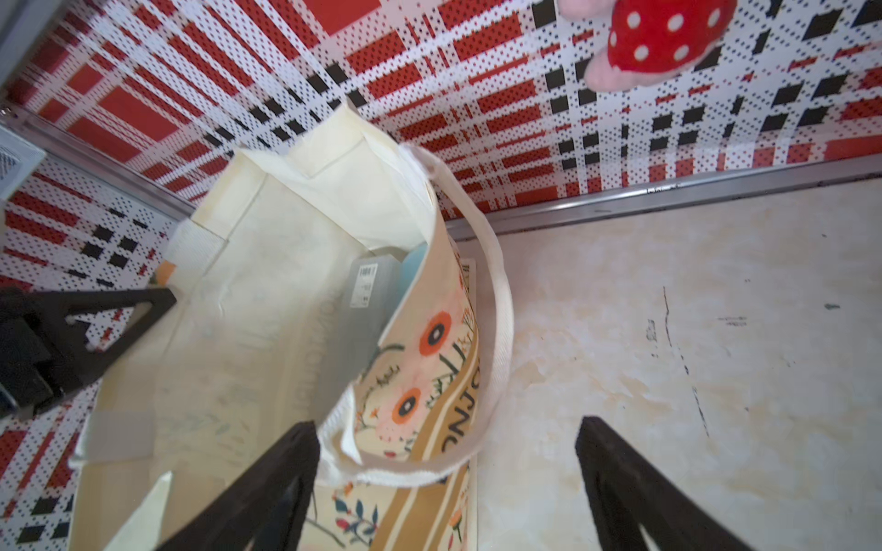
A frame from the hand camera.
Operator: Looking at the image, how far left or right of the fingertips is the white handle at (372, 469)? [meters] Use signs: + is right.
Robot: -0.034
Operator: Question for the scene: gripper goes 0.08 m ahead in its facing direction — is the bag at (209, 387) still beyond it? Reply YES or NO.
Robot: YES
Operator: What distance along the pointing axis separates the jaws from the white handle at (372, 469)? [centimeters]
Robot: 2.7
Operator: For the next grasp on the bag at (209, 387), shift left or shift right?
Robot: left
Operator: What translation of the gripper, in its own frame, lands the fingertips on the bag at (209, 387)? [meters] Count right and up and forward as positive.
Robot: [-0.219, -0.130, 0.147]
